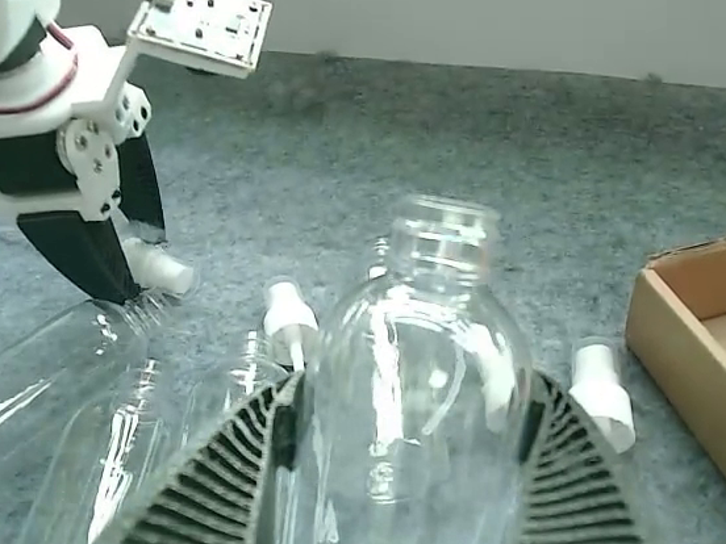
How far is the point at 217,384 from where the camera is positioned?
25.2cm

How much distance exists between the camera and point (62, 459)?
0.234m

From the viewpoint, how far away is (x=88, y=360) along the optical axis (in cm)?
27.0

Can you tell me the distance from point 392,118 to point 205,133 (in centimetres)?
12.7

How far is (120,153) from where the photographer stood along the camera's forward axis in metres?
0.269

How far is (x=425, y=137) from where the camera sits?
0.375 m

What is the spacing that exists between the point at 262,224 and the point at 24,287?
12.3 centimetres

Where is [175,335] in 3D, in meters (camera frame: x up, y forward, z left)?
(-0.029, 0.275, 0.085)

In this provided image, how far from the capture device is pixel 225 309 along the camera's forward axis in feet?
0.932

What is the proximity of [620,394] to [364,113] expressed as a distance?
267 mm

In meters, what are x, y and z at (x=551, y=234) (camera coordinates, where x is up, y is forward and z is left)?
(0.019, 0.296, -0.095)

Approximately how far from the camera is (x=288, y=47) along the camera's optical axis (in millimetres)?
491

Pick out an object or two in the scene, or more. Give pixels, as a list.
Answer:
- clear bottle (412, 352)

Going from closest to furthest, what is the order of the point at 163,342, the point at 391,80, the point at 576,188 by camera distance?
the point at 163,342
the point at 576,188
the point at 391,80

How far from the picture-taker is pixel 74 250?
234 millimetres

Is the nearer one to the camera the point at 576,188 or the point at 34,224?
the point at 34,224

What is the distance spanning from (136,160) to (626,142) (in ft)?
0.879

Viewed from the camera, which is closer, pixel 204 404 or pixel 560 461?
pixel 560 461
